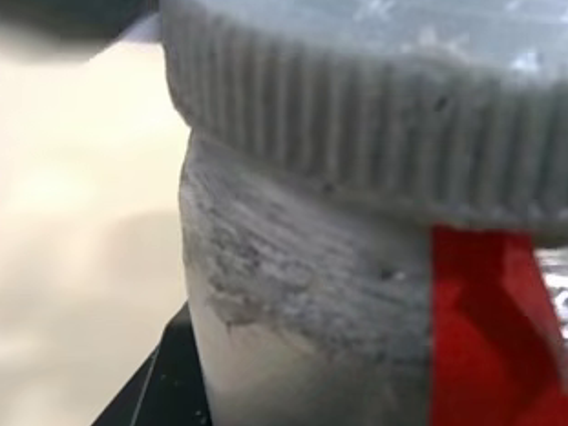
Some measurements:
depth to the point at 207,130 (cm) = 5.7
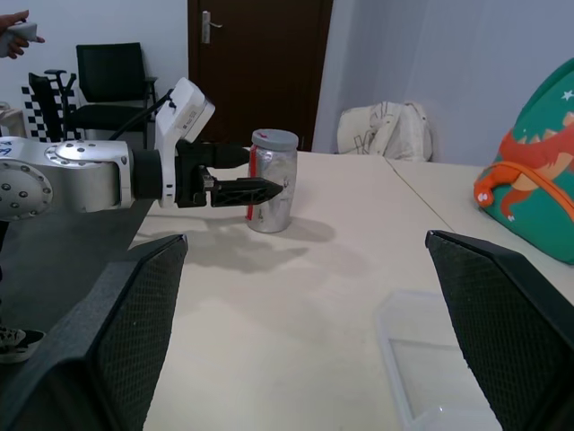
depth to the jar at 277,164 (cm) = 37.8
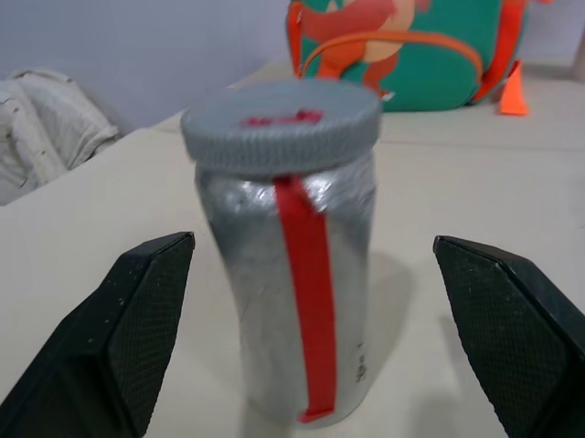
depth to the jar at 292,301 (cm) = 9.8
